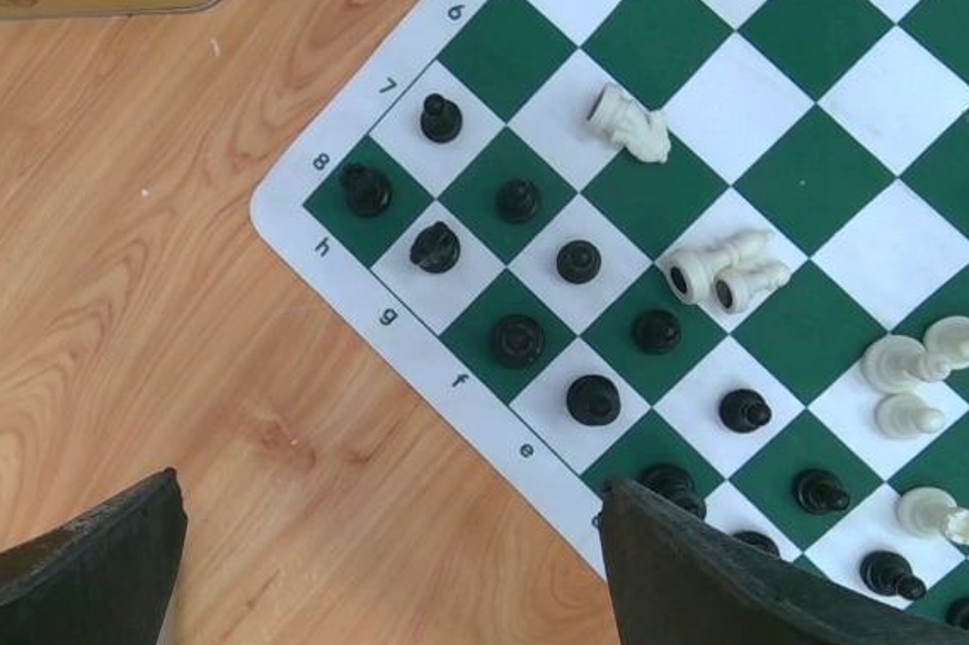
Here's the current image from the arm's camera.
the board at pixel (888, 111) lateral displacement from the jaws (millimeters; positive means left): -167
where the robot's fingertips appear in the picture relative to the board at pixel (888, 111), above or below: below
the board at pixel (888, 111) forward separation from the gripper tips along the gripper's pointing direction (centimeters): 15.3
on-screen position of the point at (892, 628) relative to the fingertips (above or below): below
